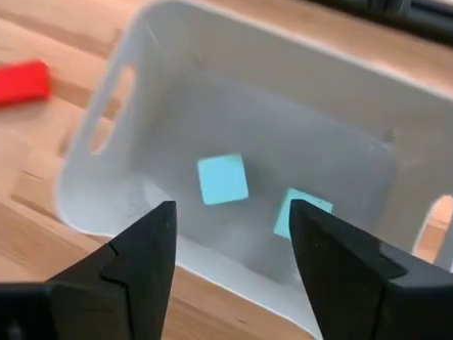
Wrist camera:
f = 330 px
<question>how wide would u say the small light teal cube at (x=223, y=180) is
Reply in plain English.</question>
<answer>My estimate is 2.9 cm.</answer>
